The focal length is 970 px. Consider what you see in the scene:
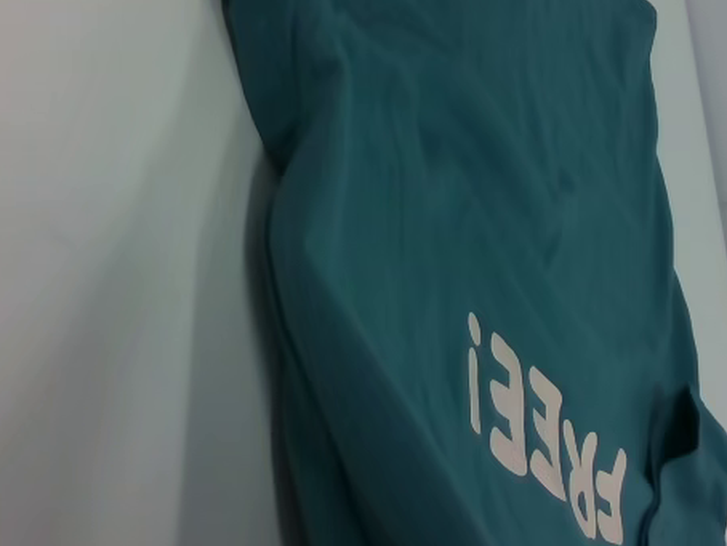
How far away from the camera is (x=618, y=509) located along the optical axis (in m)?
0.48

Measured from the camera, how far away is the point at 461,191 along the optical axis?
39.3 cm

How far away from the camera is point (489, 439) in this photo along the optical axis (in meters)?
0.37

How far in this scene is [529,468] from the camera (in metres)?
0.40

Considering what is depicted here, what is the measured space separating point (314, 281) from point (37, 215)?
0.08 m

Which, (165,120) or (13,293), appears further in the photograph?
(165,120)

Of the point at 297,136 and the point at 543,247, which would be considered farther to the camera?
the point at 543,247

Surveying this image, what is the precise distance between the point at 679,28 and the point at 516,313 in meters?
0.72

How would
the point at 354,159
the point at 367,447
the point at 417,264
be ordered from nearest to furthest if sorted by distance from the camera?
1. the point at 367,447
2. the point at 354,159
3. the point at 417,264

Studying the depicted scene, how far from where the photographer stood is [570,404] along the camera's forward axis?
1.488 ft

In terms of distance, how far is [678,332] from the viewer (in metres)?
0.65

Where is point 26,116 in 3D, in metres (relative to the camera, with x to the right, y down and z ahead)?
(-0.070, -0.033, 0.203)

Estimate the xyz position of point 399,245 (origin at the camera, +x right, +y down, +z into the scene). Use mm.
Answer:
(12, -9, 329)

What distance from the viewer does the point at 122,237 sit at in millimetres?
220

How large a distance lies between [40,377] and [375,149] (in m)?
0.15

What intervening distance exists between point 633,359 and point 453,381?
0.797 feet

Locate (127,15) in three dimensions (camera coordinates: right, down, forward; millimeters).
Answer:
(-58, -64, 240)

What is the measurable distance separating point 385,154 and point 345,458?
11.3 centimetres

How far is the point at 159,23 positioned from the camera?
250mm

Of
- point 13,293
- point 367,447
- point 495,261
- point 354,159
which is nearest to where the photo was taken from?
point 13,293

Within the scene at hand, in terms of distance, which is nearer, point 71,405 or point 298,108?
point 71,405

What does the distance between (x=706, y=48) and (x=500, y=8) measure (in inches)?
25.83

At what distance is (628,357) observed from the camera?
0.55 m
